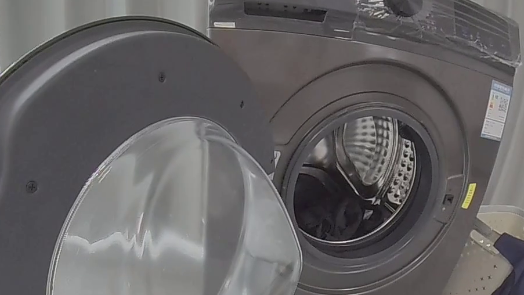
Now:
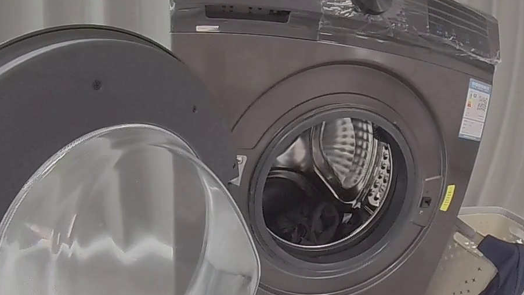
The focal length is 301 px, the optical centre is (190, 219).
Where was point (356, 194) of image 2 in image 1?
[376, 191]
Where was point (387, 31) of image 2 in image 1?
[416, 33]
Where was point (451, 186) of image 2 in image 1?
[472, 184]
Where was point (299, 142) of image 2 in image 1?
[323, 139]
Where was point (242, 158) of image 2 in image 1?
[277, 153]
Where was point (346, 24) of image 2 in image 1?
[379, 25]
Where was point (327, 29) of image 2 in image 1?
[360, 30]
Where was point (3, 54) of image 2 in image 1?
[70, 42]
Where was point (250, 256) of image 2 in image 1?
[292, 249]
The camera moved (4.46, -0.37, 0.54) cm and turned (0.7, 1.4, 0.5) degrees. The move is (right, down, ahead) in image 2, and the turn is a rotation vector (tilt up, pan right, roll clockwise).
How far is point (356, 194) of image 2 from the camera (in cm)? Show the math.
Match in image 1: (376, 191)
Lens distortion: too large to triangulate
Depth ~ 79.4 cm
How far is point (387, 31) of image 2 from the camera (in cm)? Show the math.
Match in image 1: (416, 33)
Lens distortion: too large to triangulate
Depth ~ 35.8 cm
